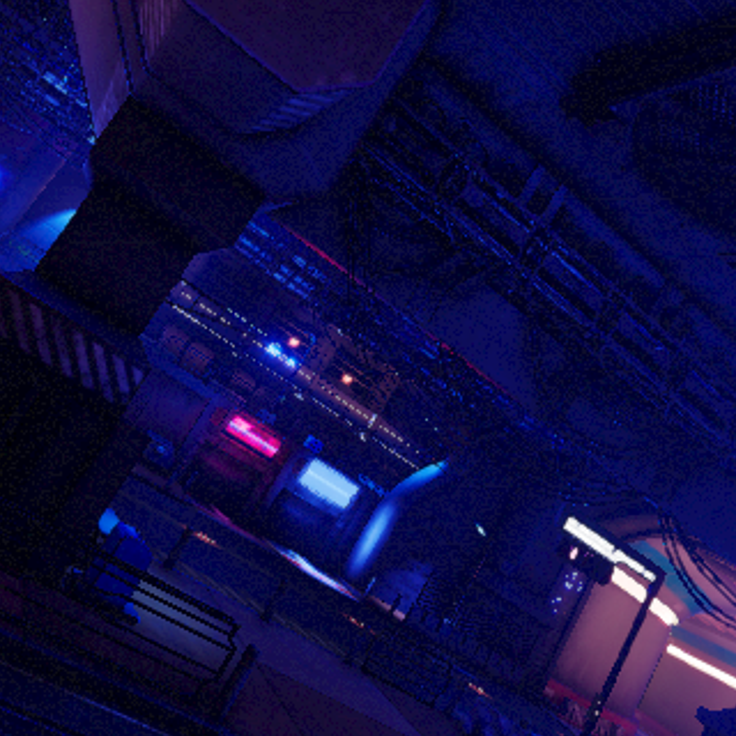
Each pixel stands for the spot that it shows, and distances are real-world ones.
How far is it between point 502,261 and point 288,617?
12.5 meters

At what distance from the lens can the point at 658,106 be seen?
12530 millimetres

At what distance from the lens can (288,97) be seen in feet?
30.1

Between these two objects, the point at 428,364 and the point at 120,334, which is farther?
the point at 428,364

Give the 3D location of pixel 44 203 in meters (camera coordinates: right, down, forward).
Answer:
(-23.18, -11.86, 50.23)

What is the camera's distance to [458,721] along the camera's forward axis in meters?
21.8

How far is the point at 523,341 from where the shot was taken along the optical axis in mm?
20807

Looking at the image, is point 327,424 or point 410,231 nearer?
point 410,231

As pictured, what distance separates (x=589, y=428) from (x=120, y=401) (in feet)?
47.2

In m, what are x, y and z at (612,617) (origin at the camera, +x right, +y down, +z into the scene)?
(14.05, 14.25, 45.53)

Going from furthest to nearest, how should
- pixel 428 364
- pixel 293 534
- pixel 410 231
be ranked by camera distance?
pixel 293 534 > pixel 428 364 > pixel 410 231

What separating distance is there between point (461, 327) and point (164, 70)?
1146cm

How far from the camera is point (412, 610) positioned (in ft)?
121

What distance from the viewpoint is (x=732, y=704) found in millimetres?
72118

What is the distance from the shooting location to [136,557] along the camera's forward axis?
1227 centimetres

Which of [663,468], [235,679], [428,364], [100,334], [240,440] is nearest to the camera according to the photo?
[235,679]

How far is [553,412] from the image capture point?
21437mm

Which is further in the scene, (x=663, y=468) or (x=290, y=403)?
(x=290, y=403)

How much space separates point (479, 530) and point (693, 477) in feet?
61.6

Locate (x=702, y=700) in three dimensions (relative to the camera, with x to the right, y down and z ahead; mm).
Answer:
(31208, 30862, 75133)

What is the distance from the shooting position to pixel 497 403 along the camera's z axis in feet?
125

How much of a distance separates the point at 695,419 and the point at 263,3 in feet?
49.1

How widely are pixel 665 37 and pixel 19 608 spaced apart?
13.3 metres
